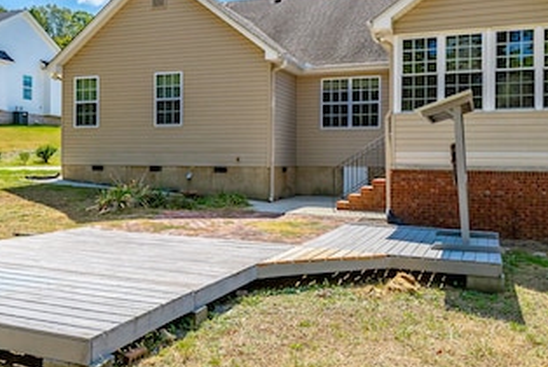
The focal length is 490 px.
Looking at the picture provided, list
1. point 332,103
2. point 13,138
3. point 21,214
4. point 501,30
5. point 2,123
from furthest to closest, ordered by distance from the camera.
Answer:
point 2,123 > point 13,138 > point 332,103 > point 21,214 > point 501,30

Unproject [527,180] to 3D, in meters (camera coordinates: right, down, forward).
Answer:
(4.65, -0.06, 8.77)

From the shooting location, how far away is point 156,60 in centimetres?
1467

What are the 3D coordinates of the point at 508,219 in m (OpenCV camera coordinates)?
(4.35, 0.65, 8.91)

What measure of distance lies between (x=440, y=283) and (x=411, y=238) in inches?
53.4

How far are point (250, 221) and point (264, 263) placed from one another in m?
4.16

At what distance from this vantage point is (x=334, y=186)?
14.8 m

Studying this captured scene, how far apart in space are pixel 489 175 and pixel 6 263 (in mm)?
7859

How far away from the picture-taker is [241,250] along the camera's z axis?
21.9ft

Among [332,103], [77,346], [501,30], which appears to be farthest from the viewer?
[332,103]

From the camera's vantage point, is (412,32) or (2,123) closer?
(412,32)

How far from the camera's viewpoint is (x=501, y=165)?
29.2 ft

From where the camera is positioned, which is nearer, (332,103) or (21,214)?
(21,214)

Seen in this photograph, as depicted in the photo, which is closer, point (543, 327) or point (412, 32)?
point (543, 327)

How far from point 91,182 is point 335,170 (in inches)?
300

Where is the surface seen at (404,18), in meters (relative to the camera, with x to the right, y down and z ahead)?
(2.58, -3.26, 9.43)

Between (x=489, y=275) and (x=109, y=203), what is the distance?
8.78m

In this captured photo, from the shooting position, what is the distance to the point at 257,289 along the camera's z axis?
5.95 metres

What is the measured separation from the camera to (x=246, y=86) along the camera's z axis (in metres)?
13.7

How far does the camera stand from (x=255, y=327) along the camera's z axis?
467 cm

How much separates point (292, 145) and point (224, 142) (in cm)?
213

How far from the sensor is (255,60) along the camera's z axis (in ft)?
44.5

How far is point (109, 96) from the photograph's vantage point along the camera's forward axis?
15329mm
